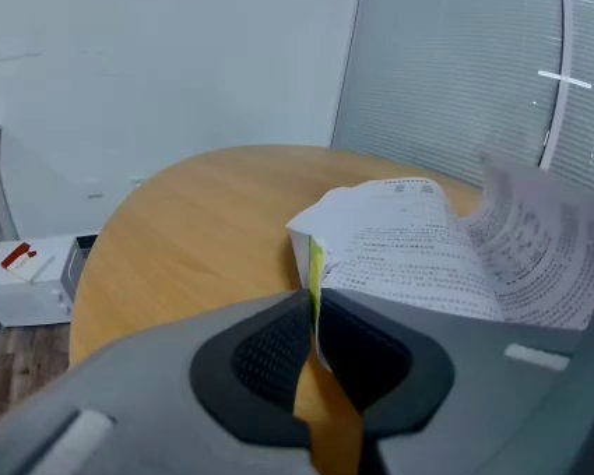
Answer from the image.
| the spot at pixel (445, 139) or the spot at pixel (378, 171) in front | The spot at pixel (378, 171) |
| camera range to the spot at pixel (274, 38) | 861 millimetres |
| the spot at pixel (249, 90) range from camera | 988 millimetres |
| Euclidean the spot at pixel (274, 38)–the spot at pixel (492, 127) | 1217 millimetres |
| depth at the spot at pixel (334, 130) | 1205 millimetres |
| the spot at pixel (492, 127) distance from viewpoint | 539 millimetres |
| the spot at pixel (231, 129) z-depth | 1076 millimetres |
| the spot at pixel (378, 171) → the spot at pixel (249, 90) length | 936 millimetres |
